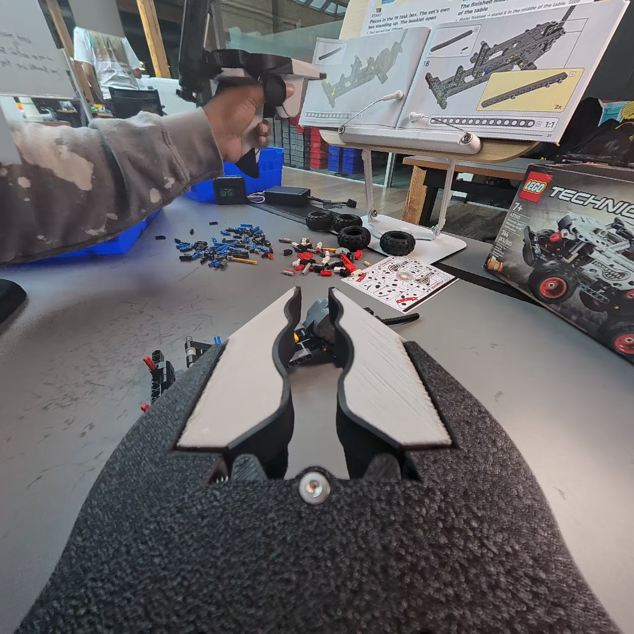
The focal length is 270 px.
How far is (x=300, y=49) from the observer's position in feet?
13.59

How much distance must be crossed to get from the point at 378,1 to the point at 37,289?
620mm

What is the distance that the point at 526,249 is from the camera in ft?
1.09

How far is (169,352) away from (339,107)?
45.5 centimetres

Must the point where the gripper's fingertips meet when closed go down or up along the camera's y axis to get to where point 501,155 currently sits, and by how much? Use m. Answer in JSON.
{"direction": "up", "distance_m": 0.182}

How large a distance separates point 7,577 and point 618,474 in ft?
1.16

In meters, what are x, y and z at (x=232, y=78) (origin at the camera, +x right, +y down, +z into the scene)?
(-0.105, -0.297, 0.332)

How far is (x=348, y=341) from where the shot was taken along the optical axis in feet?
0.32

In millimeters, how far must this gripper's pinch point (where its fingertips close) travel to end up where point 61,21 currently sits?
6971

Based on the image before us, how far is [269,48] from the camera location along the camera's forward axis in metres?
4.40

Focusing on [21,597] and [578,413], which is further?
[578,413]

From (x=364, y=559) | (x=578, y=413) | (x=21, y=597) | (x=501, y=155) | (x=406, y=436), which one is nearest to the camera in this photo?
(x=364, y=559)

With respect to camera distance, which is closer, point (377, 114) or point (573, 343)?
point (573, 343)

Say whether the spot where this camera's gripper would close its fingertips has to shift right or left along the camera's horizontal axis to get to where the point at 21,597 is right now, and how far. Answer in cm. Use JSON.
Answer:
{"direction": "left", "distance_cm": 13.9}

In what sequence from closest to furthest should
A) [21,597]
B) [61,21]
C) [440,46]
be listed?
[21,597], [440,46], [61,21]

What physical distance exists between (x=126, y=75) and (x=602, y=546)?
450.2cm

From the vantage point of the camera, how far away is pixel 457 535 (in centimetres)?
4.6

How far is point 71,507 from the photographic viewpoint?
0.508ft

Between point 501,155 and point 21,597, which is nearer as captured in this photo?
point 21,597

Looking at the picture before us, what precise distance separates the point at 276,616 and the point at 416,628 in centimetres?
2.0

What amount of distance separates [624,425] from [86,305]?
526 mm

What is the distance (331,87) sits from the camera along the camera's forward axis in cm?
44.3

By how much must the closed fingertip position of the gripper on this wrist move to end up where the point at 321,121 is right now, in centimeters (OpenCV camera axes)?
(0.7, -32.1, 30.3)

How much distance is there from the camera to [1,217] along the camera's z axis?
0.851 ft

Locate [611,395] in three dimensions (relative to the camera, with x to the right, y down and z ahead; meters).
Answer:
(0.250, 0.066, 0.226)

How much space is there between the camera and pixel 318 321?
0.23m

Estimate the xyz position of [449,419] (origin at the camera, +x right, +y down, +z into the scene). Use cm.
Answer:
(3.4, 2.7, 6.9)
